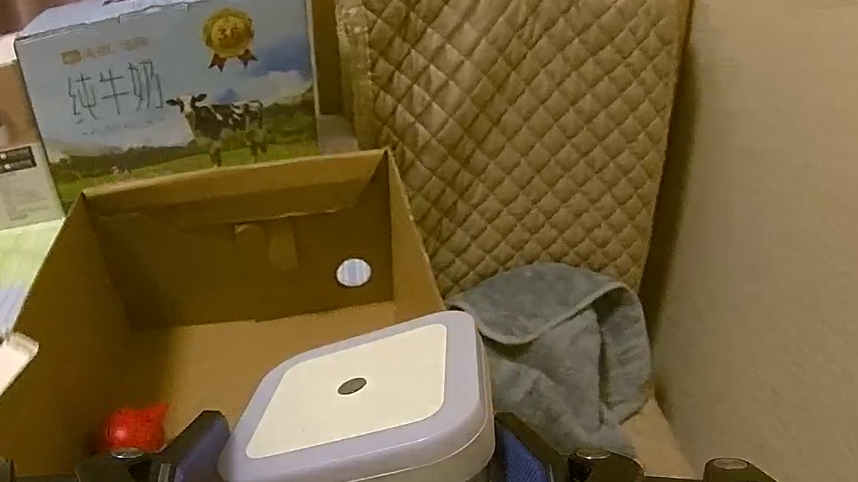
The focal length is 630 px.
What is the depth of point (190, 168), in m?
0.602
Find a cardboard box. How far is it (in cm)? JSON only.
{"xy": [171, 288], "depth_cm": 44.5}
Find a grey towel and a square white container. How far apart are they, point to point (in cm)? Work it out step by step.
Grey towel: pixel (568, 346), depth: about 72.8 cm
Square white container: pixel (367, 436), depth: about 11.7 cm
Gap in the image plane: about 25.6 cm
Depth gap = 72.8 - 11.7 = 61.1 cm
Distance = sqrt(gap in the image plane^2 + depth gap^2) = sqrt(25.6^2 + 61.1^2) = 66.2 cm
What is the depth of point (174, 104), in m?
0.559
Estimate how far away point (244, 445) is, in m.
0.128
